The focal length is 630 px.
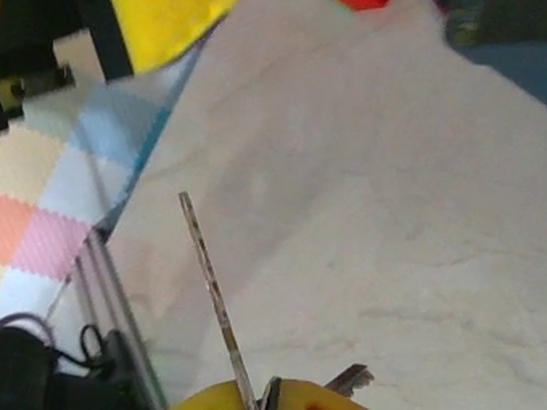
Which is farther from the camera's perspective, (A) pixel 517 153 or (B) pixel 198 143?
(B) pixel 198 143

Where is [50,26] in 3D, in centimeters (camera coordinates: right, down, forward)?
(-7.7, -6.2, 21.4)

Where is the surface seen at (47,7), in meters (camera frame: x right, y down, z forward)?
(-0.078, -0.068, 0.212)

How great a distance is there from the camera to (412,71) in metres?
0.386

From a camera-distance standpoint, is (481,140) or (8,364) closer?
(481,140)

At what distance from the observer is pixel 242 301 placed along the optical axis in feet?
1.500

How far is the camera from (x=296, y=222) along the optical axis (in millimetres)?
434

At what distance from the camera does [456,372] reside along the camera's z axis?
0.291 metres

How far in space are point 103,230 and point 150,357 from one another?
0.290 meters

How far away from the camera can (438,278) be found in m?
0.318

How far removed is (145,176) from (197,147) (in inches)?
4.55

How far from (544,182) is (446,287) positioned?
0.221 feet

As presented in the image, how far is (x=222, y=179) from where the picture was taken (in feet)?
1.795

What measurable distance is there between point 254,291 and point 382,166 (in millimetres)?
133

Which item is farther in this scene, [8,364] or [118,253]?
[118,253]

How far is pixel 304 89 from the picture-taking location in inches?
19.11

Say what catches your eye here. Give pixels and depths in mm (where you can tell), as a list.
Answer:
- table [423,230]: 336 mm
- thin key [214,295]

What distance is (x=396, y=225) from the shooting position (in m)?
0.353
